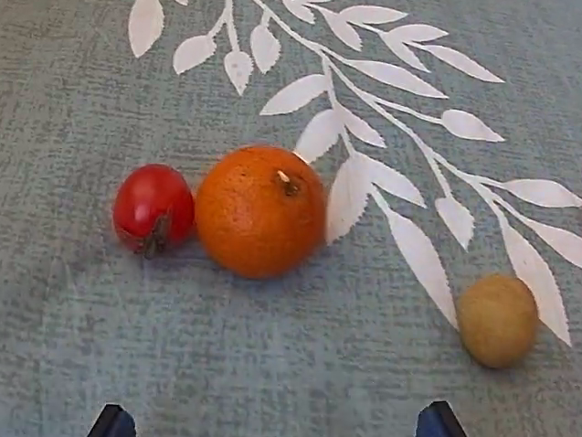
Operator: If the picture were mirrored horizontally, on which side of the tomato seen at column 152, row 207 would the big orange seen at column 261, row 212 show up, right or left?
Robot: left
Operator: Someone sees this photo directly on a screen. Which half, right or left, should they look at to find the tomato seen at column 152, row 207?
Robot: left
